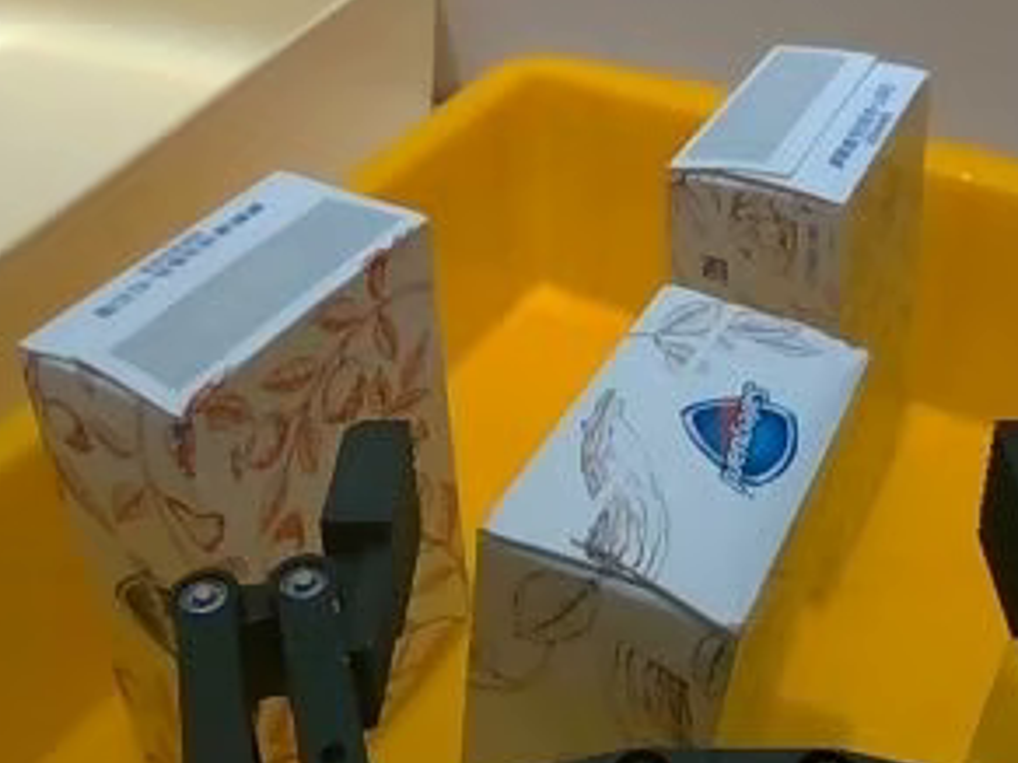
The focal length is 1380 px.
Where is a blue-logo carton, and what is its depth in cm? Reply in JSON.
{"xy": [683, 491], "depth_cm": 17.8}
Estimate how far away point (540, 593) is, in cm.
17.2
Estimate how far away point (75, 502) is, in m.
0.220
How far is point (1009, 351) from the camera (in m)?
0.324
